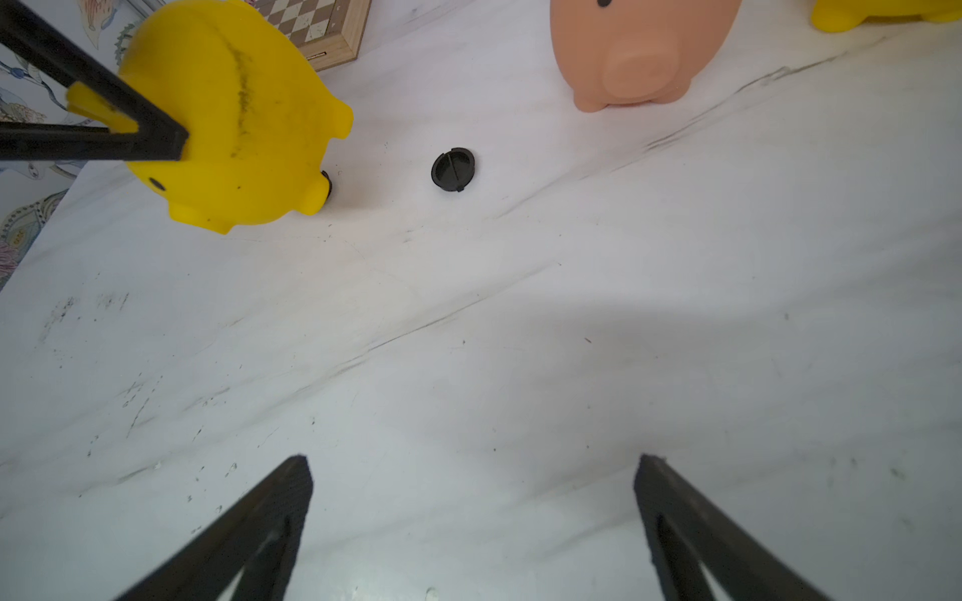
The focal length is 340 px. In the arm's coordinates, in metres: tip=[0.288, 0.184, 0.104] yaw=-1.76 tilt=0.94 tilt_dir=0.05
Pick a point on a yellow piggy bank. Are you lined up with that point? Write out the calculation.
Yellow piggy bank: at (234, 119)
Going straight down, the gripper lands at: (526, 470)
Error right in the picture ≈ -0.112 m
Error up in the picture ≈ 0.143 m
Picture right, in the arm's axes = (cos(yaw), sin(yaw)) = (cos(-1.76), sin(-1.76)) = (-0.188, -0.982)
Picture up, in the arm's axes = (-sin(yaw), cos(yaw)) = (0.982, -0.188)
Move = error right * picture right + error up * picture up = -0.112 * (-0.188, -0.982) + 0.143 * (0.982, -0.188) = (0.161, 0.083) m
Target = tip + move = (0.288, 0.184) + (0.161, 0.083) = (0.449, 0.267) m
Length of the move = sqrt(0.161^2 + 0.083^2) = 0.181 m
Lined up (within 0.02 m)? 0.181 >= 0.02, so no
